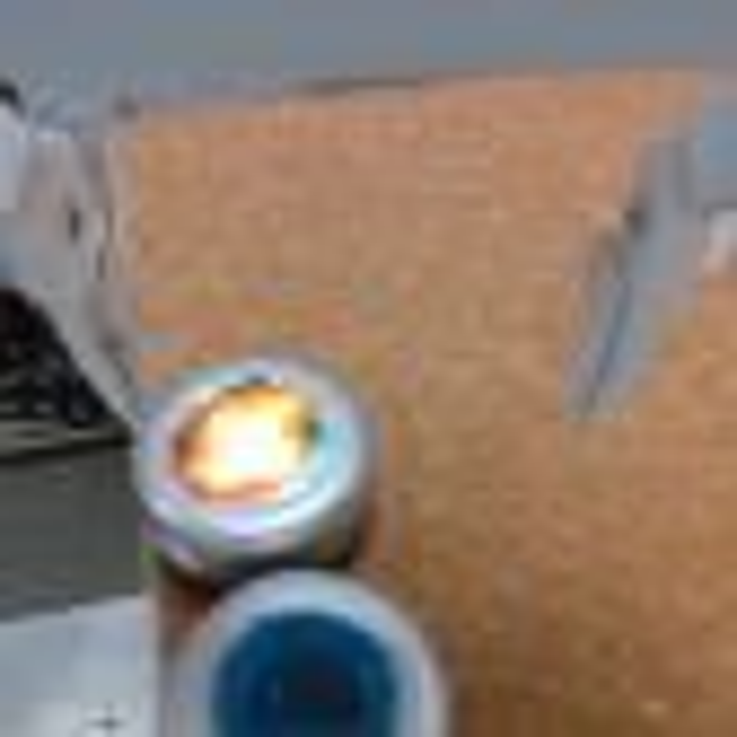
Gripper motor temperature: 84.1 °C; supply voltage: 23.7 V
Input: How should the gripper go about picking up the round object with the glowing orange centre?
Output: Move the left finger clear of its rim first, then close gently around its sides without bumping the round object next to it.
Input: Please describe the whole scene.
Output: Two gripper fingers reach in from the left and right over a brown, speckled, cork-like surface. Near the lower left are two round objects with silvery or whitish rims, one with a bright orange and white centre and the other with a dark blue one. A plain grey area runs along the top, and darker clutter shows at the left edge.
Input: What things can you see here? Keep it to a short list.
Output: Two round objects, a brown speckled board, gripper fingers
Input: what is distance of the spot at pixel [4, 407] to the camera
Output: 171.8 centimetres
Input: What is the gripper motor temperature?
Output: 84.1 °C
